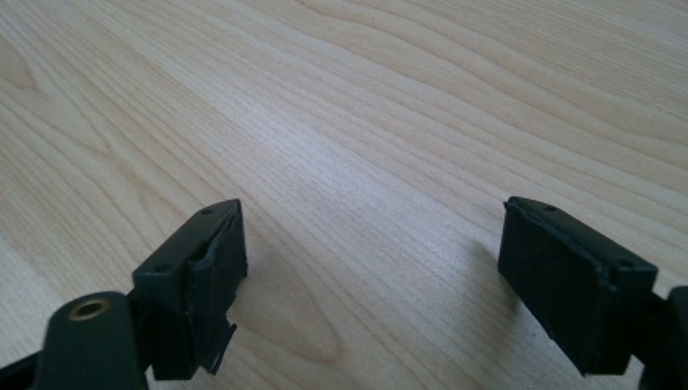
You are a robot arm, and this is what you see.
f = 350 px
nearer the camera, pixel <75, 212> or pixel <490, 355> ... pixel <490, 355>
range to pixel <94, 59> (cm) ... 15
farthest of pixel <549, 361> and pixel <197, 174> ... pixel <197, 174>
